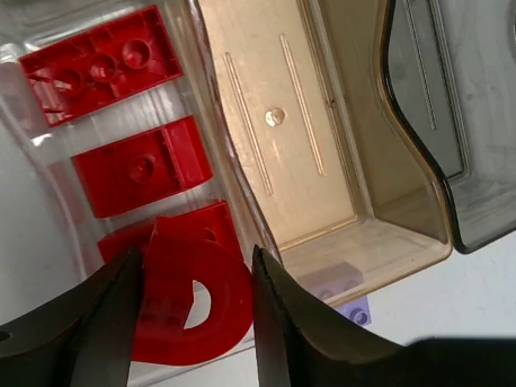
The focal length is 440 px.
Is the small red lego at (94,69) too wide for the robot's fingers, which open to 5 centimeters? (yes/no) No
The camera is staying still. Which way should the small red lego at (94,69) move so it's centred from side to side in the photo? Right
